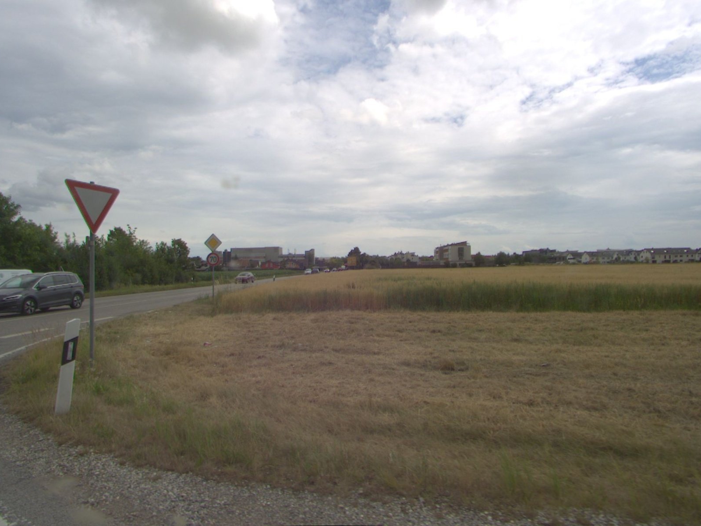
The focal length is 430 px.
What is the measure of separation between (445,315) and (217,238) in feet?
36.1

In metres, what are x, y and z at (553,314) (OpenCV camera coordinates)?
(6.55, 1.61, 14.17)

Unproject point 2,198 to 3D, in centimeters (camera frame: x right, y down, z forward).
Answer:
(-2698, -481, 3246)

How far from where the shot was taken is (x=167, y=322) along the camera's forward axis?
12.0 meters

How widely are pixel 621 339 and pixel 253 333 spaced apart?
331 inches

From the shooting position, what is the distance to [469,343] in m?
9.47

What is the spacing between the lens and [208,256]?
19.4 m

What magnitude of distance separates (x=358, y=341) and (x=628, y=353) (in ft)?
17.2

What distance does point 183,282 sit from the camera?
2011 inches

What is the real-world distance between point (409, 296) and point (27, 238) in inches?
1314

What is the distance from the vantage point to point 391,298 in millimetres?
16165

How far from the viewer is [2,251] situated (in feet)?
104

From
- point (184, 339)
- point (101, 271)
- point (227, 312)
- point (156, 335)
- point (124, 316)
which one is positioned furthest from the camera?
point (101, 271)

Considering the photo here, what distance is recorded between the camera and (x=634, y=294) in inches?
634

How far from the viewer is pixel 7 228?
32474 millimetres

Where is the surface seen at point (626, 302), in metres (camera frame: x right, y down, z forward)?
(9.93, 1.38, 15.87)

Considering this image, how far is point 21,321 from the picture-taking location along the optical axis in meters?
13.3

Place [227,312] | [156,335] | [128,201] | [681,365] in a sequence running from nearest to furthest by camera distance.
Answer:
[128,201] < [681,365] < [156,335] < [227,312]

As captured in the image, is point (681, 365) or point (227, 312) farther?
point (227, 312)

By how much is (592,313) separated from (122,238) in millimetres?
49880

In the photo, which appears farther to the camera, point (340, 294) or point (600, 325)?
point (340, 294)

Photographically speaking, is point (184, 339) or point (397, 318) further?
point (397, 318)

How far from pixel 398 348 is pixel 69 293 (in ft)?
55.4
